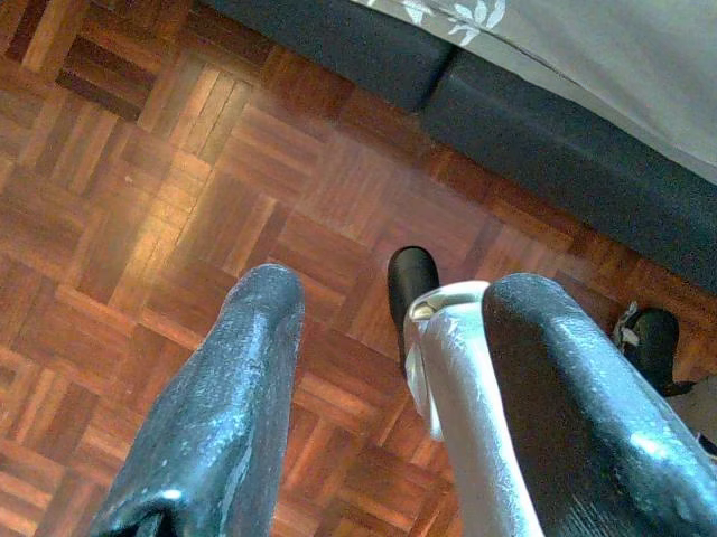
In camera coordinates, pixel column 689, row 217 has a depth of 0.425 meters.
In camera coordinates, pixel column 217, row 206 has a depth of 0.667 meters.
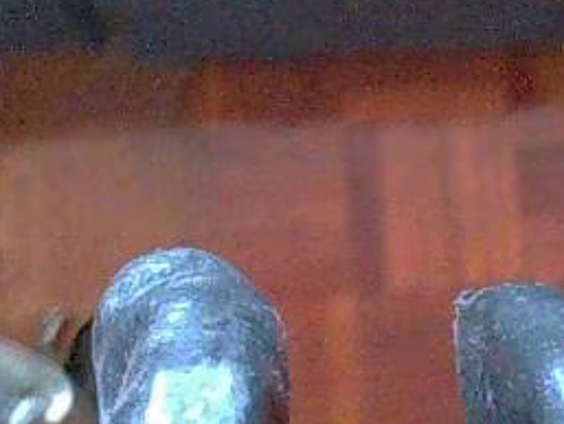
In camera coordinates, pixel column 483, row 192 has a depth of 0.697 meters.
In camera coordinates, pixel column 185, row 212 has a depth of 0.699 meters.
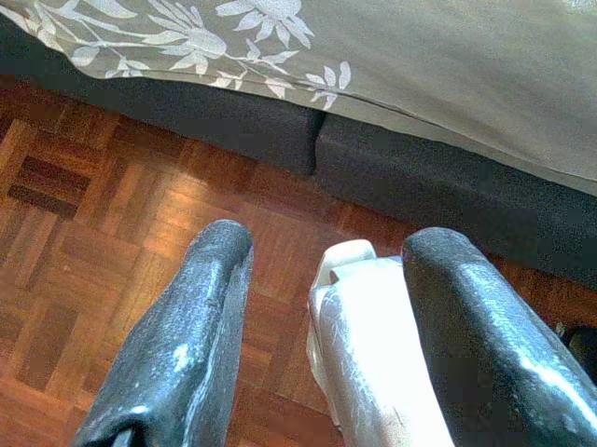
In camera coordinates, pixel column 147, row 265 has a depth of 0.620 meters.
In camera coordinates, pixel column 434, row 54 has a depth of 0.243 meters.
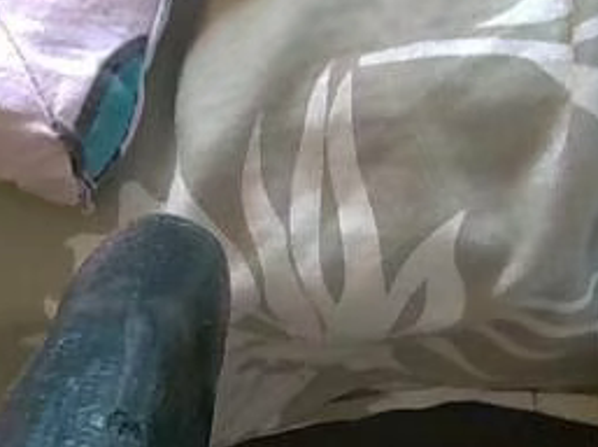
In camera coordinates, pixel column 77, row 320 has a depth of 0.077 meters.
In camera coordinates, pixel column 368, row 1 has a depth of 0.232 meters.
